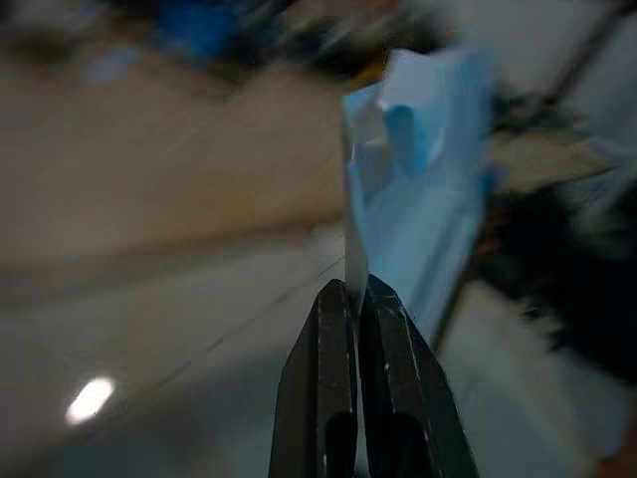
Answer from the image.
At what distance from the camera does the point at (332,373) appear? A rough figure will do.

73 millimetres

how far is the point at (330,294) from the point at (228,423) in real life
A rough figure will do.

904 millimetres

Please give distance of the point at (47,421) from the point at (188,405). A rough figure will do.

281 millimetres

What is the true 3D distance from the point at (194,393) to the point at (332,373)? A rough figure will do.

900 millimetres

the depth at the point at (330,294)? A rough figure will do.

91 millimetres

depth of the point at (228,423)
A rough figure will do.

880 millimetres

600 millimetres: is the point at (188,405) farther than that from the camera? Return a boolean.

true

